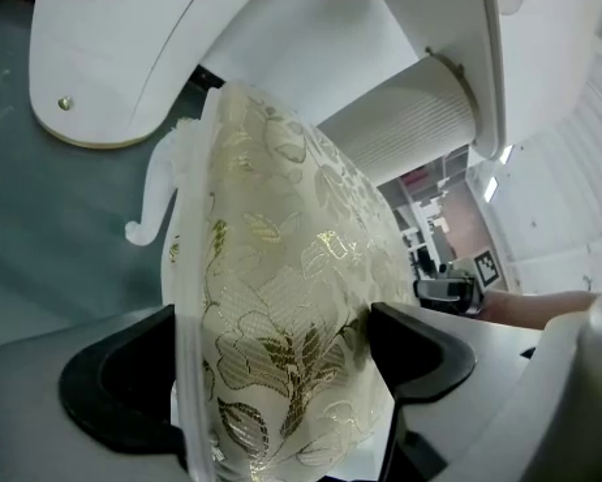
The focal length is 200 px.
What's the camera's distance to pixel x=259, y=326? Tell me briefly.
Answer:
The camera is 8.2 cm from pixel x=259, y=326.
Of pixel x=433, y=117 and pixel x=306, y=51, is the latter farther from the camera? Reply YES or NO.
Answer:
YES
how far away is pixel x=443, y=146 from the camera in this shot
Tell me briefly.
Answer:
Looks like 40.2 cm.
Pixel x=382, y=130 is how far from the camera? Tell me briefly.
Answer:
42.6 cm or so.
Camera-to-pixel x=259, y=57 range? Tell me briefly.
Answer:
Close to 47.8 cm.
What is the true 3D distance from pixel x=382, y=130 to pixel x=259, y=326? Tell me briefly.
Answer:
That's roughly 50.9 cm.
is the camera less than 26 cm away from pixel x=385, y=167
Reply YES or NO.
Answer:
NO
